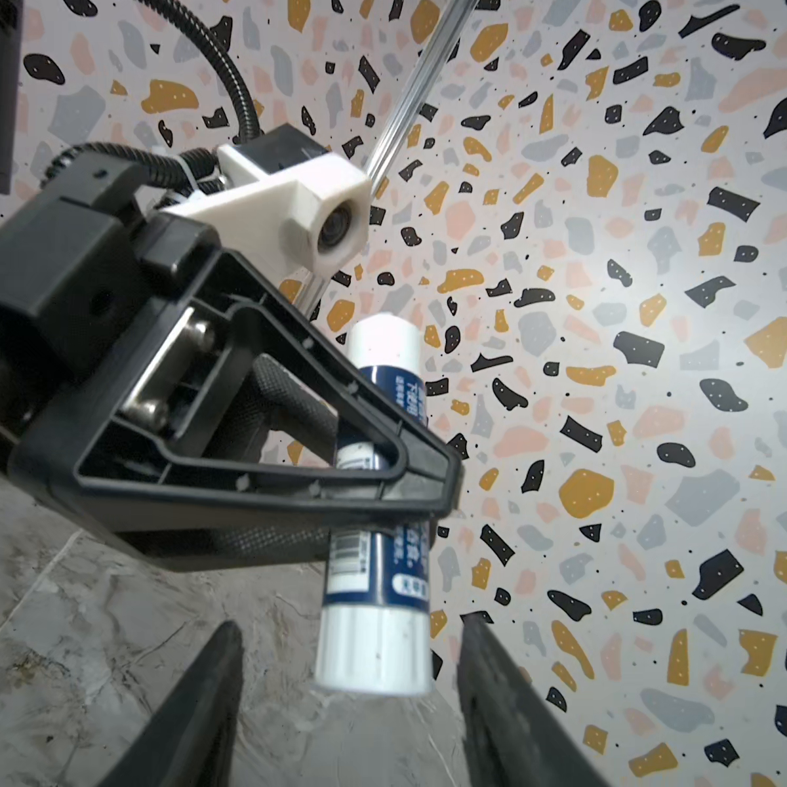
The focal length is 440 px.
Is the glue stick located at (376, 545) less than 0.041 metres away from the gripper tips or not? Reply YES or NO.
YES
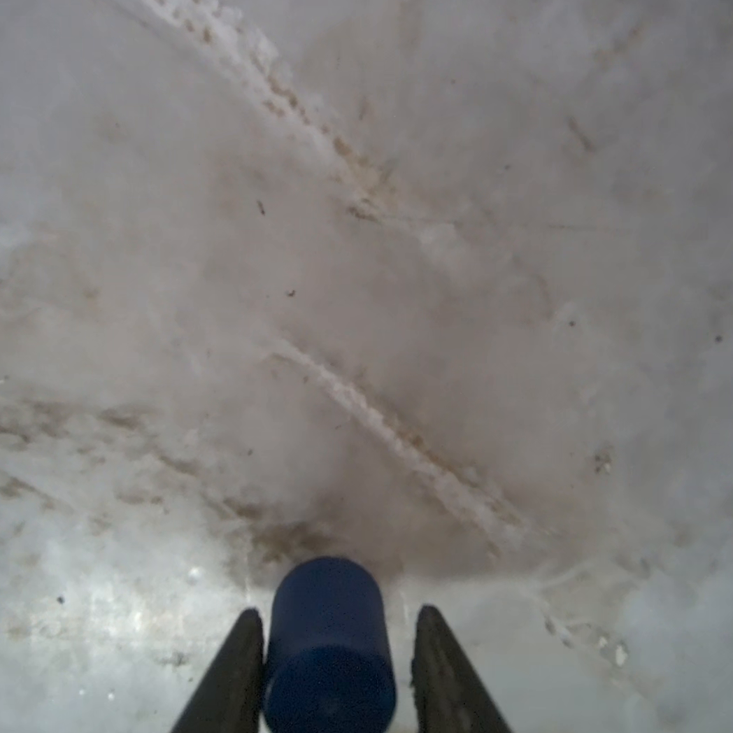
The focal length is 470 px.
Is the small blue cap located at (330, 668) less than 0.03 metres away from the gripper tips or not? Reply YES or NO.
YES
